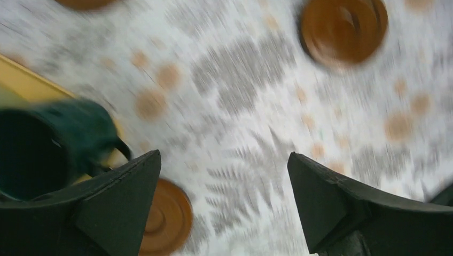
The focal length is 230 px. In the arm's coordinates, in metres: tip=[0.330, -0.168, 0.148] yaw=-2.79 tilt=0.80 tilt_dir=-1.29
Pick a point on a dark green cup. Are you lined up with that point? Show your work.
Dark green cup: at (59, 134)
Going straight down, the gripper lands at: (217, 136)
Gap right in the picture: about -0.126 m
Gap up in the picture: about 0.012 m
Picture right, in the arm's axes = (cos(yaw), sin(yaw)) = (cos(-2.79), sin(-2.79)) = (-0.939, -0.344)
Picture up, in the arm's axes = (-sin(yaw), cos(yaw)) = (0.344, -0.939)
Move = gap right * picture right + gap up * picture up = -0.126 * (-0.939, -0.344) + 0.012 * (0.344, -0.939) = (0.122, 0.032) m
Goal = tip + move = (0.330, -0.168) + (0.122, 0.032) = (0.452, -0.136) m
Distance to move = sqrt(0.122^2 + 0.032^2) = 0.126 m
Lined up (within 0.02 m)? 0.126 >= 0.02, so no
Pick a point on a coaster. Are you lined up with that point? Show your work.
Coaster: at (343, 24)
Going straight down, the gripper lands at: (217, 136)
Gap right in the picture: about 0.156 m
Gap up in the picture: about 0.142 m
Picture right, in the arm's axes = (cos(yaw), sin(yaw)) = (cos(-2.79), sin(-2.79)) = (-0.939, -0.344)
Picture up, in the arm's axes = (-sin(yaw), cos(yaw)) = (0.344, -0.939)
Move = gap right * picture right + gap up * picture up = 0.156 * (-0.939, -0.344) + 0.142 * (0.344, -0.939) = (-0.098, -0.187) m
Goal = tip + move = (0.330, -0.168) + (-0.098, -0.187) = (0.232, -0.355) m
Distance to move = sqrt((-0.098)^2 + (-0.187)^2) = 0.211 m
Lined up (within 0.02 m)? 0.211 >= 0.02, so no
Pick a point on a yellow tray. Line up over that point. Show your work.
Yellow tray: at (21, 81)
Going straight down, the gripper lands at: (217, 136)
Gap right in the picture: about -0.229 m
Gap up in the picture: about 0.066 m
Picture right, in the arm's axes = (cos(yaw), sin(yaw)) = (cos(-2.79), sin(-2.79)) = (-0.939, -0.344)
Picture up, in the arm's axes = (-sin(yaw), cos(yaw)) = (0.344, -0.939)
Move = gap right * picture right + gap up * picture up = -0.229 * (-0.939, -0.344) + 0.066 * (0.344, -0.939) = (0.238, 0.017) m
Goal = tip + move = (0.330, -0.168) + (0.238, 0.017) = (0.568, -0.151) m
Distance to move = sqrt(0.238^2 + 0.017^2) = 0.239 m
Lined up to begin with (within 0.02 m)? 0.239 >= 0.02, so no
